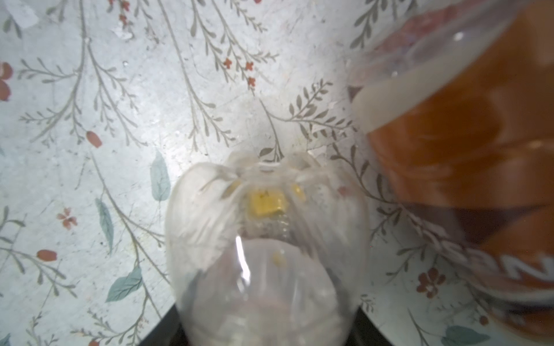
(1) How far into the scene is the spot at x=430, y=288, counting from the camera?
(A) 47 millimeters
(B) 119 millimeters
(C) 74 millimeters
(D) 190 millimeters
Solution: (B)
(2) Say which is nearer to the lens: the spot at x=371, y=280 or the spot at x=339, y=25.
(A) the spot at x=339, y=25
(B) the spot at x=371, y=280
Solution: (A)
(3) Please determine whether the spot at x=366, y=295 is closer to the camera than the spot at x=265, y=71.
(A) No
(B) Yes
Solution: (A)
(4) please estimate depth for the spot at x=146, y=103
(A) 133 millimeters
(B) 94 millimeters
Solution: (B)
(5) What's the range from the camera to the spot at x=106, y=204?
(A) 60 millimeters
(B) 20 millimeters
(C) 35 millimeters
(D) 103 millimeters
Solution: (D)
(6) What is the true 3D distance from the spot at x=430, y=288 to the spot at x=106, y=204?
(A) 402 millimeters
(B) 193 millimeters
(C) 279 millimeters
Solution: (B)
